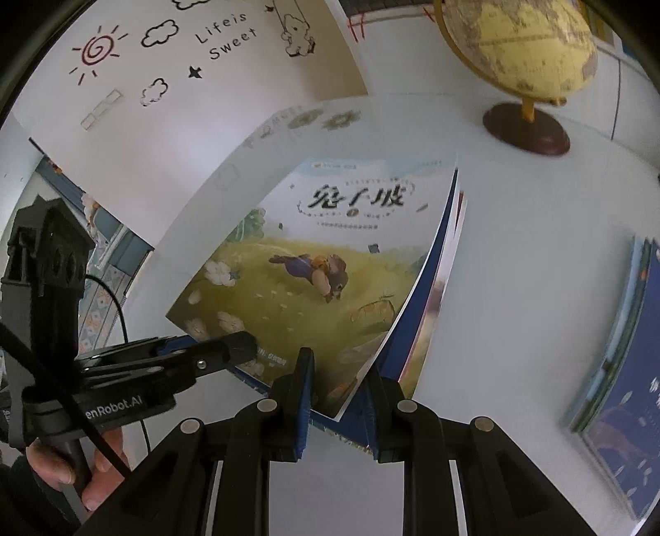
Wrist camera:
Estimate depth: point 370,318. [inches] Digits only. 5.2
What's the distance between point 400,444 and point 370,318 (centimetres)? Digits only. 7.5
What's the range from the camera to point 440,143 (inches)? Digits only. 10.5
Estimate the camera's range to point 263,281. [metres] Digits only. 0.166
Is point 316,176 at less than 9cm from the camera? no
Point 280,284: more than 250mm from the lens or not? no
